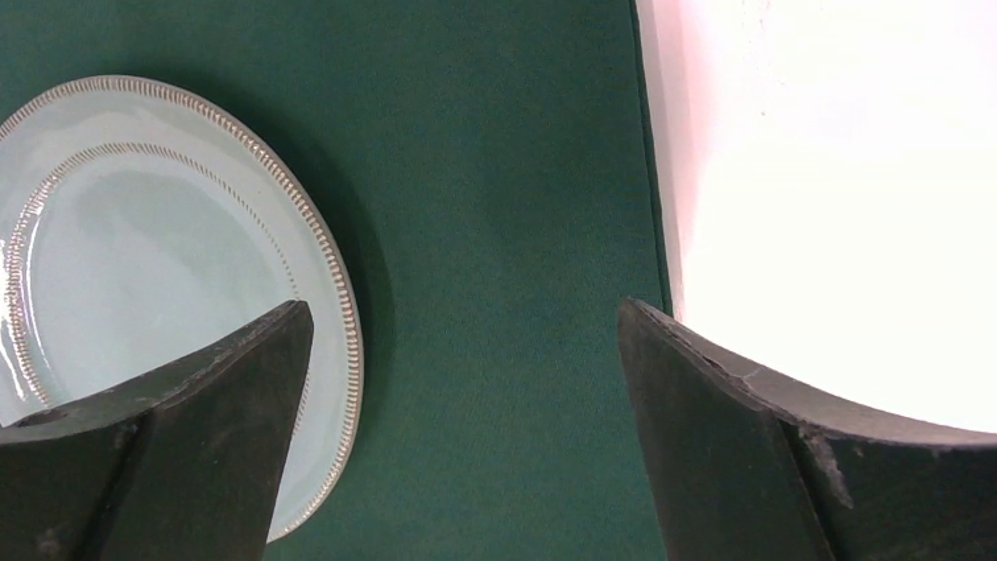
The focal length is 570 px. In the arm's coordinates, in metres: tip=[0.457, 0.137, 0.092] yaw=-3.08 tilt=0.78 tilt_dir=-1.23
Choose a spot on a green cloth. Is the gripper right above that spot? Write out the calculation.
Green cloth: pixel (417, 52)
Spot straight below the gripper: (513, 262)
Error right in the picture ~ -0.037 m
Error up in the picture ~ 0.078 m
Picture right, in the arm's axes = (cos(yaw), sin(yaw)) = (cos(-3.08), sin(-3.08)) = (-0.998, -0.062)
Picture up, in the arm's axes = (-sin(yaw), cos(yaw)) = (0.062, -0.998)
Move = error right * picture right + error up * picture up = -0.037 * (-0.998, -0.062) + 0.078 * (0.062, -0.998) = (0.042, -0.076) m
Goal = tip + move = (0.457, 0.137) + (0.042, -0.076) = (0.499, 0.061) m
Distance to move = sqrt(0.042**2 + (-0.076)**2) = 0.087 m
Lined up (within 0.02 m)? 0.087 >= 0.02, so no
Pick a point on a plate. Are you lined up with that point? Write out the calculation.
Plate: pixel (141, 231)
Spot straight below the gripper: (513, 262)
Error right in the picture ~ -0.171 m
Error up in the picture ~ 0.008 m
Picture right, in the arm's axes = (cos(yaw), sin(yaw)) = (cos(-3.08), sin(-3.08)) = (-0.998, -0.062)
Picture up, in the arm's axes = (-sin(yaw), cos(yaw)) = (0.062, -0.998)
Move = error right * picture right + error up * picture up = -0.171 * (-0.998, -0.062) + 0.008 * (0.062, -0.998) = (0.171, 0.003) m
Goal = tip + move = (0.457, 0.137) + (0.171, 0.003) = (0.628, 0.140) m
Distance to move = sqrt(0.171**2 + 0.003**2) = 0.171 m
Lined up (within 0.02 m)? 0.171 >= 0.02, so no
